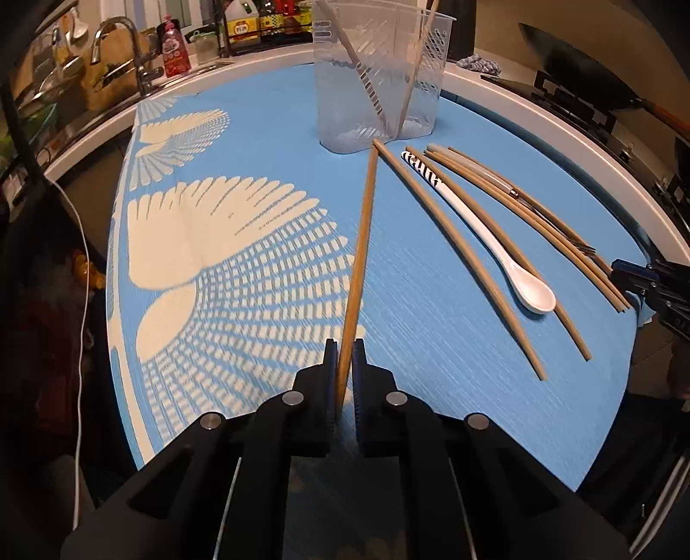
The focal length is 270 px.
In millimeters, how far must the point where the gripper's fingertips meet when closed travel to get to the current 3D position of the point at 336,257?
58

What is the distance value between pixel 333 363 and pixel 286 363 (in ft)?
0.10

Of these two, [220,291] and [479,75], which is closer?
[220,291]

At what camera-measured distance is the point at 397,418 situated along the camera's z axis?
0.07 metres

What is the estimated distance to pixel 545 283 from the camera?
14.8cm

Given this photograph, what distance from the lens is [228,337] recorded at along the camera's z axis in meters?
0.13

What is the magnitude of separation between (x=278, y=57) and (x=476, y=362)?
0.72 meters

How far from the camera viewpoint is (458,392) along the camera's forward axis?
11.4 centimetres

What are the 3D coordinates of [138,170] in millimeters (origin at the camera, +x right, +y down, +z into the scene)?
(-248, -132, 226)

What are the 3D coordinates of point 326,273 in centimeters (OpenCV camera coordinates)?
(-1.1, -0.4, 15.5)

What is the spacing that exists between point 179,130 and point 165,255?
283mm

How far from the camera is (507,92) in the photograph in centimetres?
32.0

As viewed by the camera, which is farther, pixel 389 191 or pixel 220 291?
pixel 389 191

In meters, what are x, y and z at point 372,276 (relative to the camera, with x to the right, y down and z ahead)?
(0.016, -0.002, 0.154)

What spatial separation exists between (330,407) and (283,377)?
4.5 centimetres

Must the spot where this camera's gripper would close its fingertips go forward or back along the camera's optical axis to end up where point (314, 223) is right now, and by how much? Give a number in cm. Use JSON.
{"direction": "forward", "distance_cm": 4.7}

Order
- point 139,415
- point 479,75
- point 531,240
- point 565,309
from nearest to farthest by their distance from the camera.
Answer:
point 139,415 < point 565,309 < point 531,240 < point 479,75

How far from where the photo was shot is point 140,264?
14.8 cm

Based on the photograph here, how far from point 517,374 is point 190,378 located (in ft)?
0.56

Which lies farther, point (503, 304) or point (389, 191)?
point (389, 191)

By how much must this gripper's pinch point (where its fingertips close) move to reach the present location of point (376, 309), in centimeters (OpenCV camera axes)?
(1.7, -1.9, 1.1)

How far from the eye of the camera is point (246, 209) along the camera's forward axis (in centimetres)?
18.6

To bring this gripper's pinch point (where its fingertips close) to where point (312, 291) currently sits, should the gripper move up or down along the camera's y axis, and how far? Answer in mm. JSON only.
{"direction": "up", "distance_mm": 28}

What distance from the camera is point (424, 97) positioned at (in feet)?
0.77

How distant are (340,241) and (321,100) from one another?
141mm

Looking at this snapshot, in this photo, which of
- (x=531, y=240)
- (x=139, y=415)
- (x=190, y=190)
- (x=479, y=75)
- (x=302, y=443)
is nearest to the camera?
(x=302, y=443)

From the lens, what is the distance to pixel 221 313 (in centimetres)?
13.5
